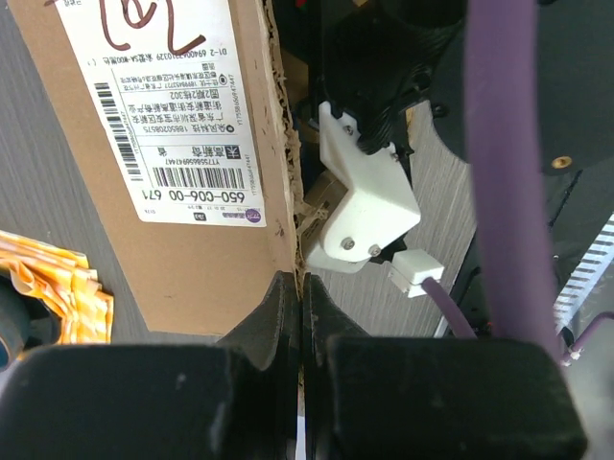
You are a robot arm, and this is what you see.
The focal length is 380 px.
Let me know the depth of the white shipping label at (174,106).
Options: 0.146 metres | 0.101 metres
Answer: 0.146 metres
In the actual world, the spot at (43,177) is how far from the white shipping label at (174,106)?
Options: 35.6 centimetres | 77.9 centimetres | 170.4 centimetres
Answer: 35.6 centimetres
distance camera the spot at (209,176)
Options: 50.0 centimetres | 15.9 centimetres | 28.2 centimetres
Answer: 15.9 centimetres
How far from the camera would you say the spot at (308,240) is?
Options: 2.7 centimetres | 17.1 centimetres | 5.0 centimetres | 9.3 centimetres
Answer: 17.1 centimetres
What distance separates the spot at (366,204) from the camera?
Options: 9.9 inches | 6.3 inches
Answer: 6.3 inches
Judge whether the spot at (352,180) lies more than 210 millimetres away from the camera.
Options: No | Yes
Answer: No
